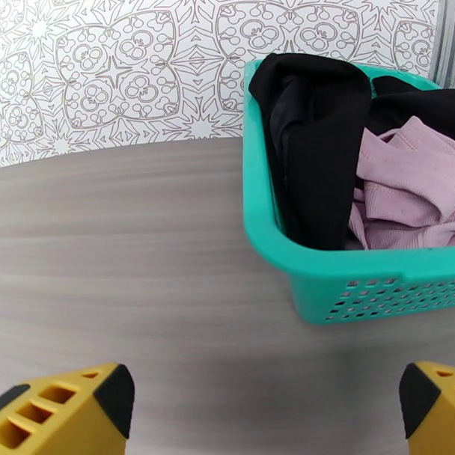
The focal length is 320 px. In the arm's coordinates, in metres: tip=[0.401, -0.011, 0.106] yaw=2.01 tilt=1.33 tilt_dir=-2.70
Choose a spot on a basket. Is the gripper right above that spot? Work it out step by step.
Basket: at (316, 277)
Where the gripper would land: (277, 440)
Error right in the picture ≈ 0.015 m
Error up in the picture ≈ 0.042 m
Picture right, in the arm's axes = (cos(yaw), sin(yaw)) = (cos(2.01), sin(2.01)) = (-0.425, 0.905)
Picture up, in the arm's axes = (-sin(yaw), cos(yaw)) = (-0.905, -0.425)
Move = error right × picture right + error up × picture up = 0.015 × (-0.425, 0.905) + 0.042 × (-0.905, -0.425) = (-0.044, -0.004) m
New position = tip + move = (0.401, -0.011) + (-0.044, -0.004) = (0.357, -0.015) m
Length of the move = √((-0.044)² + (-0.004)²) = 0.044 m
Lined up (within 0.02 m)? 0.044 ≥ 0.02, so no
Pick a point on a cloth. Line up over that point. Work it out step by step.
Cloth: at (431, 193)
Where the gripper would land: (277, 440)
Error right in the picture ≈ 0.093 m
Error up in the picture ≈ 0.107 m
Picture right, in the arm's axes = (cos(yaw), sin(yaw)) = (cos(2.01), sin(2.01)) = (-0.425, 0.905)
Picture up, in the arm's axes = (-sin(yaw), cos(yaw)) = (-0.905, -0.425)
Move = error right × picture right + error up × picture up = 0.093 × (-0.425, 0.905) + 0.107 × (-0.905, -0.425) = (-0.136, 0.039) m
New position = tip + move = (0.401, -0.011) + (-0.136, 0.039) = (0.265, 0.028) m
Length of the move = √((-0.136)² + 0.039²) = 0.141 m
Lined up to begin with (within 0.02 m)? 0.141 ≥ 0.02, so no
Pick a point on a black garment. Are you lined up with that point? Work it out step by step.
Black garment: at (313, 98)
Where the gripper would land: (277, 440)
Error right in the picture ≈ 0.028 m
Error up in the picture ≈ 0.185 m
Picture right, in the arm's axes = (cos(yaw), sin(yaw)) = (cos(2.01), sin(2.01)) = (-0.425, 0.905)
Picture up, in the arm's axes = (-sin(yaw), cos(yaw)) = (-0.905, -0.425)
Move = error right × picture right + error up × picture up = 0.028 × (-0.425, 0.905) + 0.185 × (-0.905, -0.425) = (-0.179, -0.053) m
New position = tip + move = (0.401, -0.011) + (-0.179, -0.053) = (0.222, -0.064) m
Length of the move = √((-0.179)² + (-0.053)²) = 0.187 m
Lined up (within 0.02 m)? 0.187 ≥ 0.02, so no
